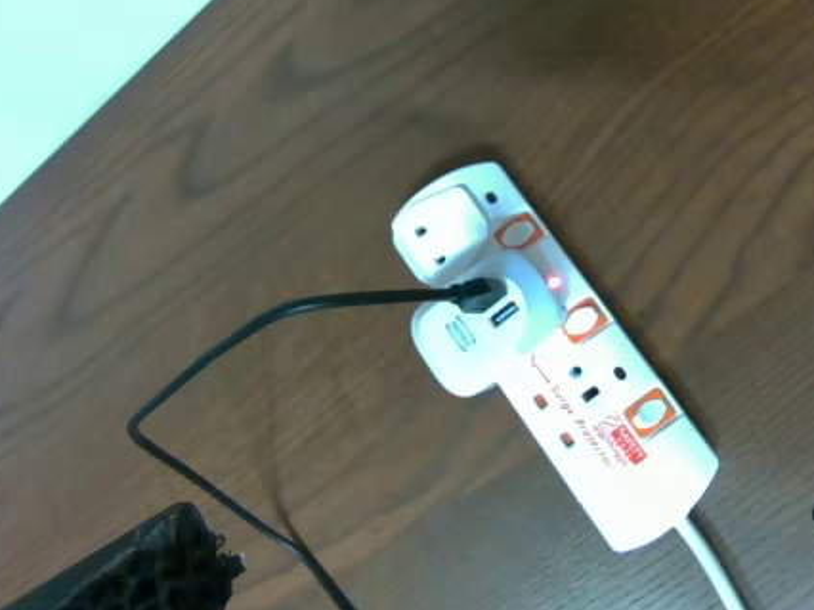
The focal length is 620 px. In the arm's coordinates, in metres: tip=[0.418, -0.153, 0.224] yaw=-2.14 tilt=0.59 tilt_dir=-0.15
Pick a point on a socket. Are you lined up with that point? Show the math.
Socket: at (576, 383)
Spot straight below the gripper: (617, 429)
Error right in the image ~ -0.018 m
Error up in the image ~ 0.021 m
Image right, in the arm's axes = (cos(yaw), sin(yaw)) = (cos(-2.14), sin(-2.14)) = (-0.539, -0.842)
Image up, in the arm's axes = (-sin(yaw), cos(yaw)) = (0.842, -0.539)
Move = error right * image right + error up * image up = -0.018 * (-0.539, -0.842) + 0.021 * (0.842, -0.539) = (0.027, 0.004) m
Goal = tip + move = (0.418, -0.153) + (0.027, 0.004) = (0.445, -0.149) m
Length of the move = sqrt(0.027**2 + 0.004**2) = 0.027 m
Lined up (within 0.02 m)? 0.027 >= 0.02, so no
